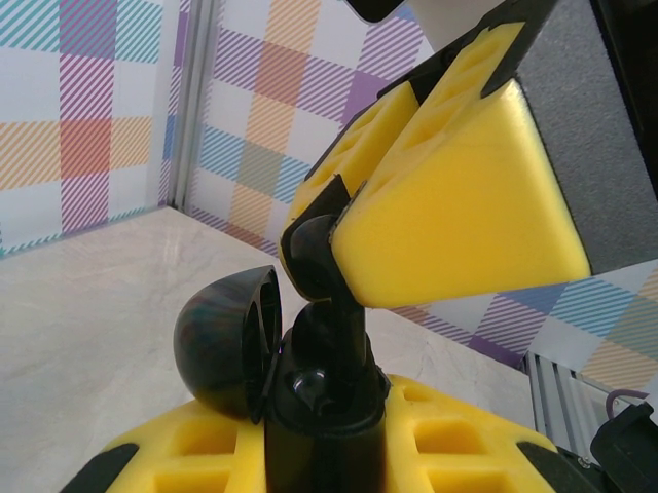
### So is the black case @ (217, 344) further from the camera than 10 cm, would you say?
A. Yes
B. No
B.

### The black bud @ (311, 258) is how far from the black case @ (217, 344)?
2.4 cm

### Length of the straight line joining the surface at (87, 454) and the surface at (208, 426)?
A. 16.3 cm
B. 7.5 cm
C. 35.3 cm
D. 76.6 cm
C.

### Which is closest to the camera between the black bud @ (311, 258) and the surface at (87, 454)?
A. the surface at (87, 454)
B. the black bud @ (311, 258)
B.

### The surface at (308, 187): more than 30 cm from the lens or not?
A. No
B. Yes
A.

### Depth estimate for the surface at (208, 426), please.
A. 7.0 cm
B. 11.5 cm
A.

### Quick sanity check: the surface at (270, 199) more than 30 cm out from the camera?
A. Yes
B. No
A.

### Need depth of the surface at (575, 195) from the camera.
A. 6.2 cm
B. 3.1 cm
A.

